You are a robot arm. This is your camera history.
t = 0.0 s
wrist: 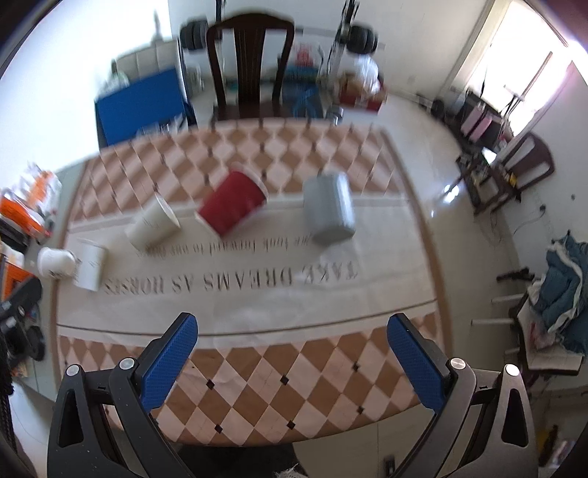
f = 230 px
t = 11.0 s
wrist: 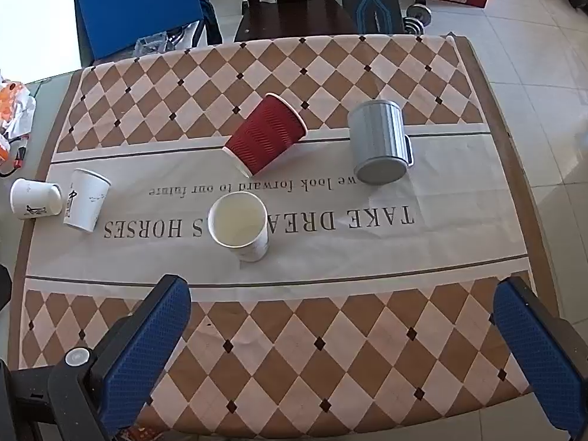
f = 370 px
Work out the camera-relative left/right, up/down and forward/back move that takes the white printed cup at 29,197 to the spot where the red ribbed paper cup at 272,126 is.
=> right by 44.3 centimetres / up by 11.2 centimetres / forward by 6.6 centimetres
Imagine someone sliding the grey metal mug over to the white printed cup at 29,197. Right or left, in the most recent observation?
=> left
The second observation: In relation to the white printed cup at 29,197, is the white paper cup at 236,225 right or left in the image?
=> right
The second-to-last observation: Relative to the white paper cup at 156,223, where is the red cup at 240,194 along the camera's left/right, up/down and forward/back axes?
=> right by 16.7 centimetres / up by 4.2 centimetres / back by 0.3 centimetres
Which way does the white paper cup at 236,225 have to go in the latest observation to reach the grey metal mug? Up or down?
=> up
